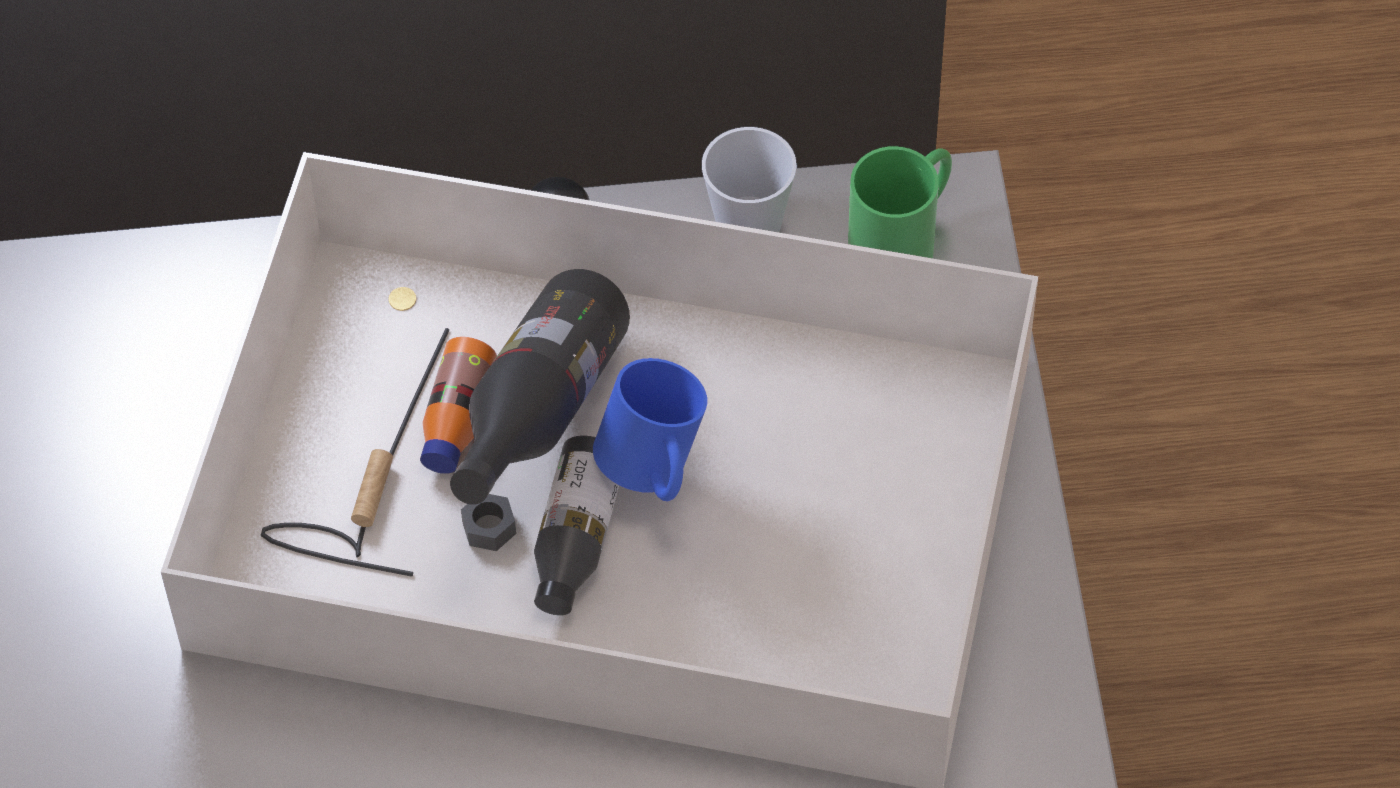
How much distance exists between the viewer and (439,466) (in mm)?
2886

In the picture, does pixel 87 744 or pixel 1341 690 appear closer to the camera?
pixel 87 744

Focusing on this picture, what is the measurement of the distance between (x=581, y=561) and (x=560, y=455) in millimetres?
104

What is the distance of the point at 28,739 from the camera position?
277.9 cm

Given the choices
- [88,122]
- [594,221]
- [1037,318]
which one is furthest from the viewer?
[1037,318]

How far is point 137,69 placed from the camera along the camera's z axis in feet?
11.040

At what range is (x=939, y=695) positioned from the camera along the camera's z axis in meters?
2.788

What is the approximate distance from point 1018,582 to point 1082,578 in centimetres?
76.3

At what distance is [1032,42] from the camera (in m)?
3.964

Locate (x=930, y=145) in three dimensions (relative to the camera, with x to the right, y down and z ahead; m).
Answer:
(0.228, -0.246, 3.595)

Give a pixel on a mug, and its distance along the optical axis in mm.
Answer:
(650,426), 2779 mm

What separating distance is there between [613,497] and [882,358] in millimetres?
265

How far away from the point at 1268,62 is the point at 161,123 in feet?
4.073

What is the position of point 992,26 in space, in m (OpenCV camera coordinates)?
(0.320, -0.403, 3.976)

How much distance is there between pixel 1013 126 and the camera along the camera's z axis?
390.1 cm

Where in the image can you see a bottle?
(572, 526)

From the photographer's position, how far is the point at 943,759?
2702 millimetres

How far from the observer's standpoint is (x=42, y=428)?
2933 millimetres
